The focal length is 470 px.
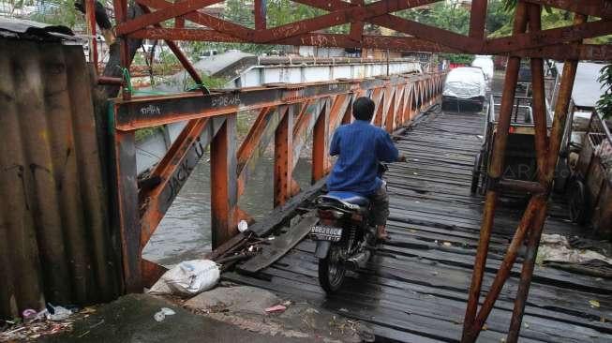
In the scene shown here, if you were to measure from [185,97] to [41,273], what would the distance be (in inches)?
70.4

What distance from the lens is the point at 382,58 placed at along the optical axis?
2605cm

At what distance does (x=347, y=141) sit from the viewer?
440 cm

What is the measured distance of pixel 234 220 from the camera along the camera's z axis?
17.3ft

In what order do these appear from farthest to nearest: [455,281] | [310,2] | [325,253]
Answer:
[455,281] > [325,253] > [310,2]

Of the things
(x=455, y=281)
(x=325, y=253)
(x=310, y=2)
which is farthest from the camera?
(x=455, y=281)

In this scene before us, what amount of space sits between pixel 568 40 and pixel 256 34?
1966mm

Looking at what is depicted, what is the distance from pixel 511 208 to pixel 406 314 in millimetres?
3906

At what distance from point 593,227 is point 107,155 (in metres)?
5.92

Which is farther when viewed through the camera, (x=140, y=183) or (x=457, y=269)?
(x=457, y=269)

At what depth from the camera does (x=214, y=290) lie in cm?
404

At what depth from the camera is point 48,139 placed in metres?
3.17

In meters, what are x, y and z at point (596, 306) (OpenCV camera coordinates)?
(2.63, 1.23, 4.25)

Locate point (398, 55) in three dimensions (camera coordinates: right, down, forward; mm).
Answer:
(6423, -8013, 32531)

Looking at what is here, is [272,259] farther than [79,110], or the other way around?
[272,259]

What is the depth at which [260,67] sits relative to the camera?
430 inches

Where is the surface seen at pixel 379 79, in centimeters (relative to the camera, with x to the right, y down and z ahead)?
(167, -211, 1072)

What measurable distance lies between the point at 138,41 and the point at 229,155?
157 cm

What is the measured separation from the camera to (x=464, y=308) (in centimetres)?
414

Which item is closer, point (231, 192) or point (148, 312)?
point (148, 312)

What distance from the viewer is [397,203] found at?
23.7ft

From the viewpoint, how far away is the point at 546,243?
217 inches

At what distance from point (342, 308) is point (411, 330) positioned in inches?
24.0
